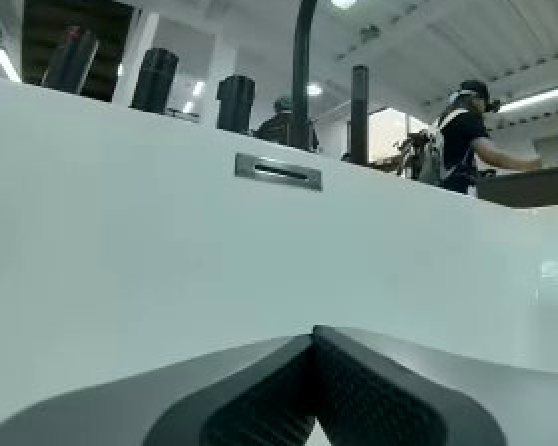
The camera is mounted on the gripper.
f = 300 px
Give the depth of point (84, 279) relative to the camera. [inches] 9.7 in
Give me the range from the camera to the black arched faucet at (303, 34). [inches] 15.5 in
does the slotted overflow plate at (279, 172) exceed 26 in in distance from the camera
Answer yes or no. no
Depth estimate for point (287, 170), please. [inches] 13.4 in
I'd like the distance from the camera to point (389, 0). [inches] 92.4 in
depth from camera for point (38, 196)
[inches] 9.1 in
